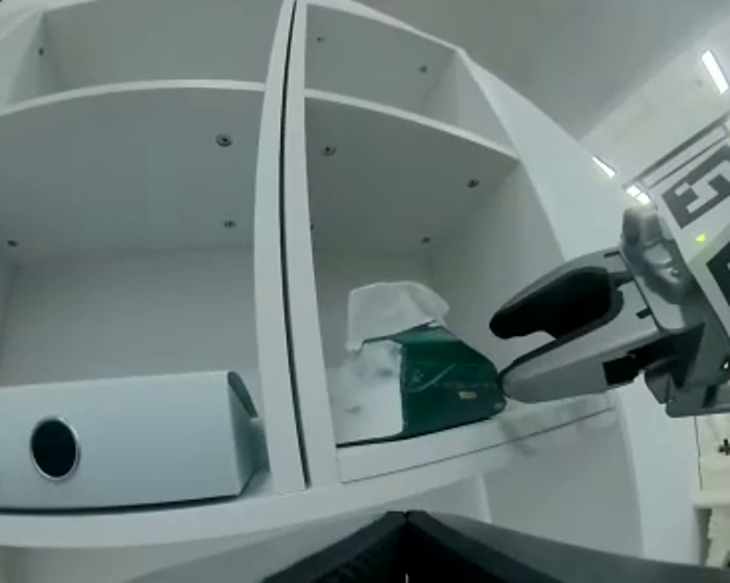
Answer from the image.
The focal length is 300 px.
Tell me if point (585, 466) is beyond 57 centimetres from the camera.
no
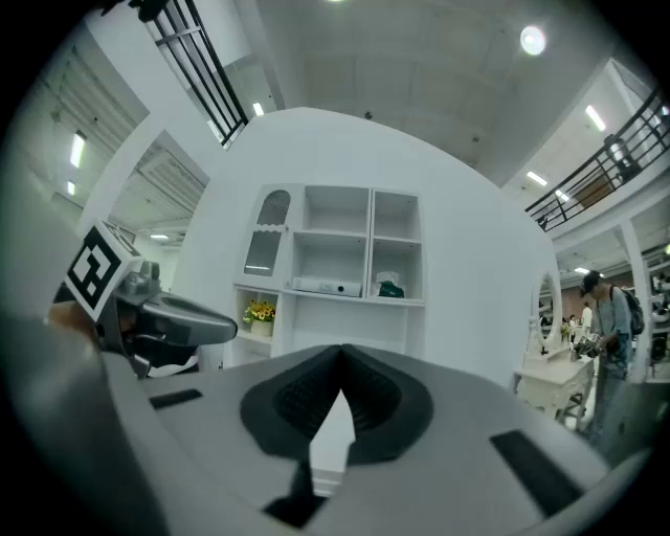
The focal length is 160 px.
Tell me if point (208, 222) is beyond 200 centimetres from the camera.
no
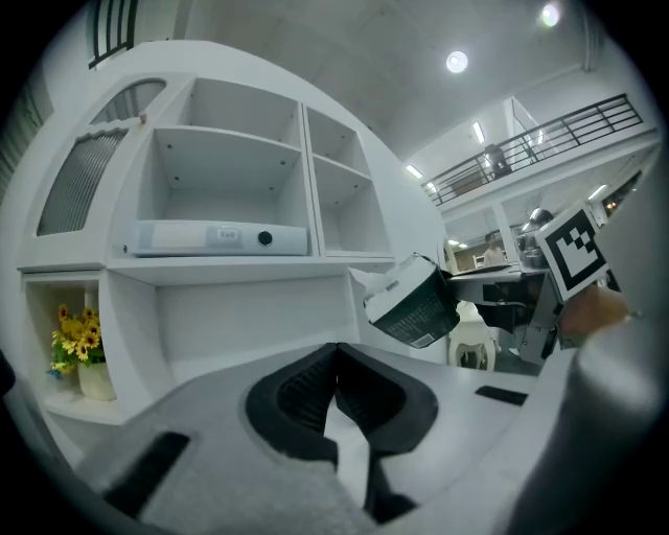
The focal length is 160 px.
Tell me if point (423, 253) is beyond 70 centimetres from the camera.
yes
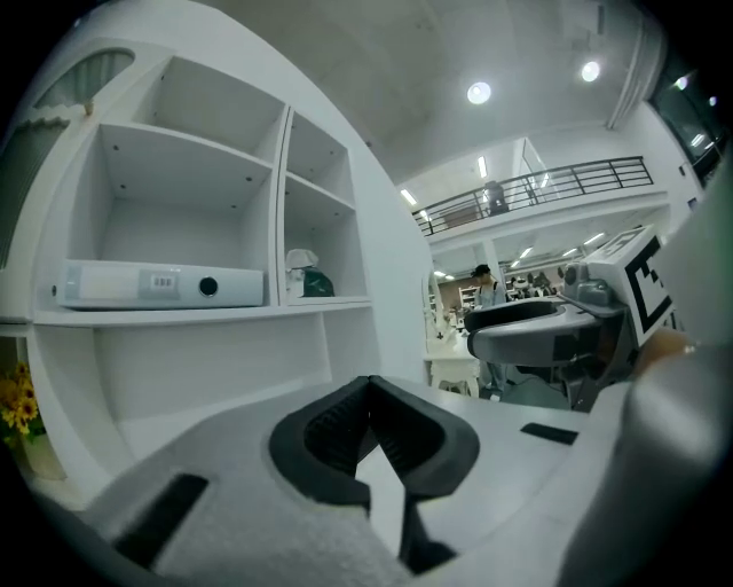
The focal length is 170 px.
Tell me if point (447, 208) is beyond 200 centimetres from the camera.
yes
